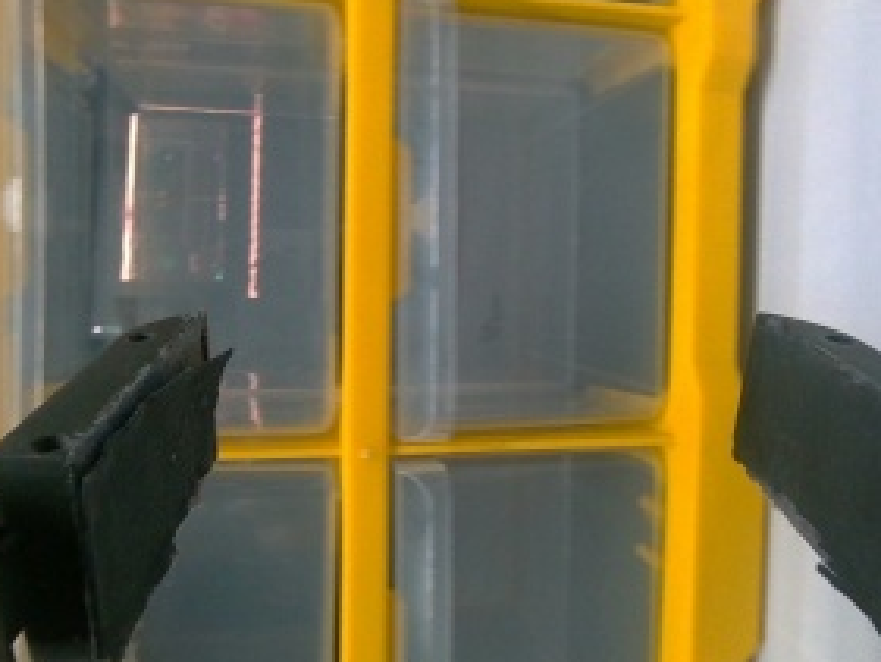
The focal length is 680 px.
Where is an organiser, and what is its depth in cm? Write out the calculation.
Position in the image: (170, 89)
Endpoints: (4, 196), (337, 196)
Apparent span = 337 − 4 = 333 px
Physical span ≈ 7.9 cm
Distance = focal length × physical span / apparent span = 680 × 7.9 / 333 = 16.1 cm
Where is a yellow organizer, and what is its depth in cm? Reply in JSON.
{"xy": [374, 142], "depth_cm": 17.3}
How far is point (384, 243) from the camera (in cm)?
17.4
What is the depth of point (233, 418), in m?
0.18
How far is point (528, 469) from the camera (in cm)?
19.3
